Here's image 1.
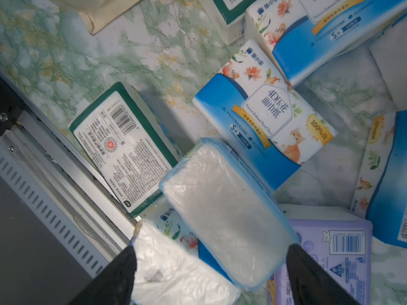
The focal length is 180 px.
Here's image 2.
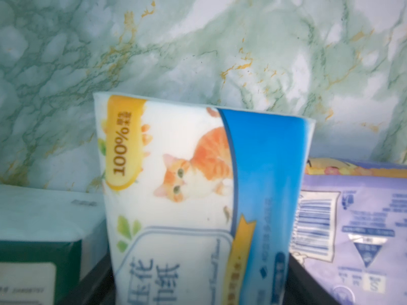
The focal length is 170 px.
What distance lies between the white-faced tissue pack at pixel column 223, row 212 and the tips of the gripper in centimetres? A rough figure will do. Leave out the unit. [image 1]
4
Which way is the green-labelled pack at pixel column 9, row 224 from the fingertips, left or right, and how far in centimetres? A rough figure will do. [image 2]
left: 9
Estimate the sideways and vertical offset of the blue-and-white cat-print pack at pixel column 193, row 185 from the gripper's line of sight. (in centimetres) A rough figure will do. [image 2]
left: 0 / up: 5
